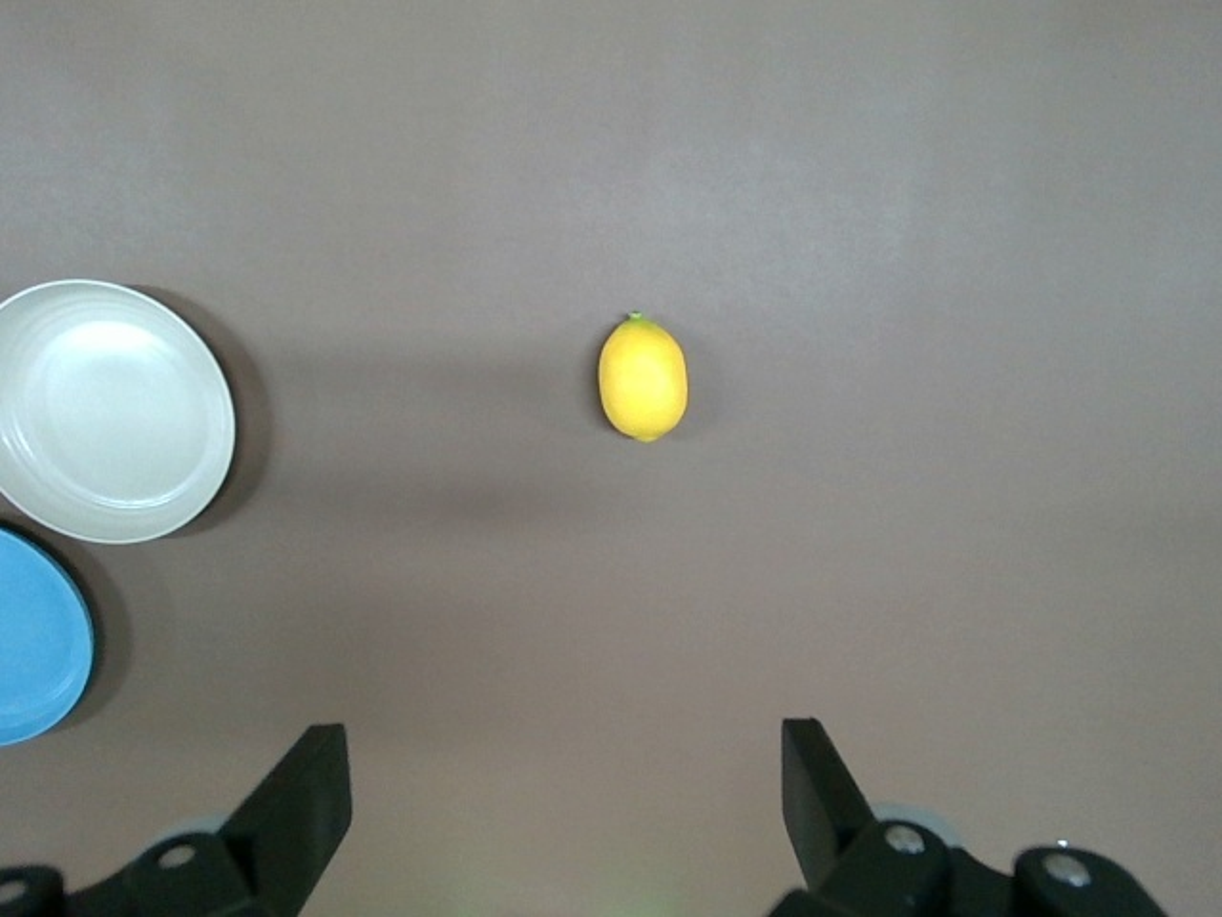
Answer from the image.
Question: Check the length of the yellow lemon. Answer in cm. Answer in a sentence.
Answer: At full length, the yellow lemon measures close to 9.1 centimetres.

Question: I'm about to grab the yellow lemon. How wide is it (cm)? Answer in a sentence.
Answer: The real width of the yellow lemon is roughly 6.5 centimetres.

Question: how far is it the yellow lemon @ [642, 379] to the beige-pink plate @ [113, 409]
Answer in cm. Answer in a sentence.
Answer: A string stretched from the yellow lemon to the beige-pink plate would measure 39.6 centimetres.

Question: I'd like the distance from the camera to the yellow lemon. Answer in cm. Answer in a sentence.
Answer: In this image, the depth of the yellow lemon is roughly 51.1 centimetres.

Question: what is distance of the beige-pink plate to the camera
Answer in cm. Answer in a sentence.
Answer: The beige-pink plate is at a depth of 54.8 centimetres.

